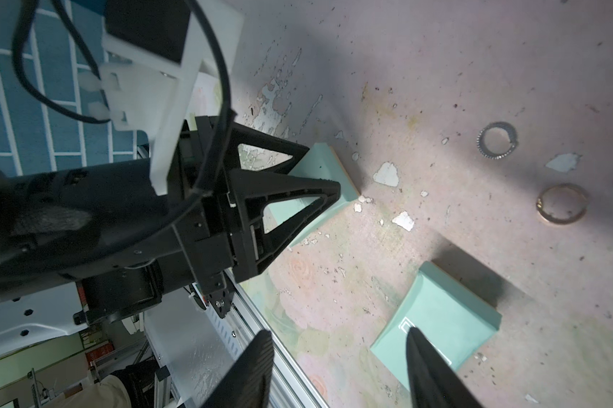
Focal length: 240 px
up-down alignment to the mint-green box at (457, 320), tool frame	3.6 centimetres down.
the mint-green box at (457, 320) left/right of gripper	Right.
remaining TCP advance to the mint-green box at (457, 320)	3.7 centimetres.
